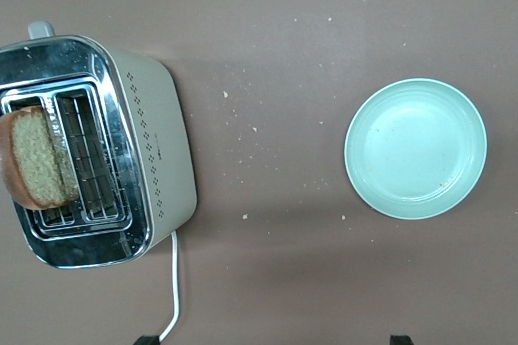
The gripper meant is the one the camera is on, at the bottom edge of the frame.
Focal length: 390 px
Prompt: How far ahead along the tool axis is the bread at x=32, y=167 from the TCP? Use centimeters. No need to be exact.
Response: 23 cm

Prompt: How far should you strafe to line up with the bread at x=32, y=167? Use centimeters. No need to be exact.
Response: 26 cm left

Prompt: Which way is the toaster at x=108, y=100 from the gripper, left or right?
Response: left

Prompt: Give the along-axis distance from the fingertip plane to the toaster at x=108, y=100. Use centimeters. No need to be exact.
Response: 24 cm

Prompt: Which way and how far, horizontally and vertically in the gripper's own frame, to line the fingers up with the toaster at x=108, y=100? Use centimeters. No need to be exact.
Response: 19 cm left, 14 cm up

